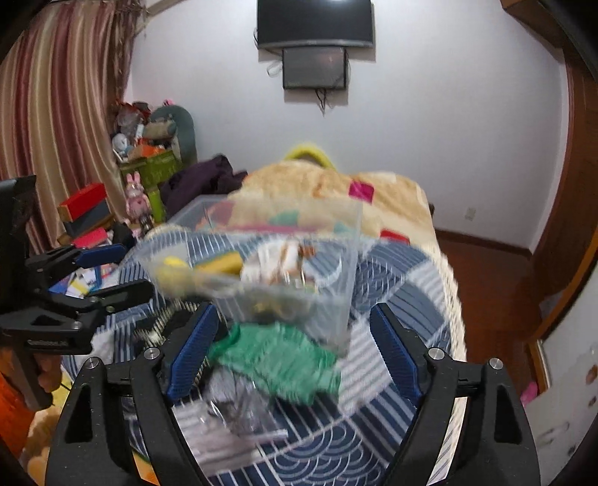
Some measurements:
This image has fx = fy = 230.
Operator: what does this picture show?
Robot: a bedroom with a clear plastic bin and some loose items on a patterned bed, seen past black gripper jaws, with a screen on the far wall.
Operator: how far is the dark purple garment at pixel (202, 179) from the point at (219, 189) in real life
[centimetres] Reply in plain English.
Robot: It's about 7.3 cm.
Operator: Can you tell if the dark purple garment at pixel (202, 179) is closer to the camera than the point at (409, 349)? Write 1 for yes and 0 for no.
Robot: 0
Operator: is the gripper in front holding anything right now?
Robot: no, its jaws are open and there's nothing gripped between them.
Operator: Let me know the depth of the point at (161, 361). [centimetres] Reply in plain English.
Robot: It's about 6.6 cm away.
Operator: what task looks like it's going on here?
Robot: it looks like items on the bed are being sorted into or out of a clear plastic bin.
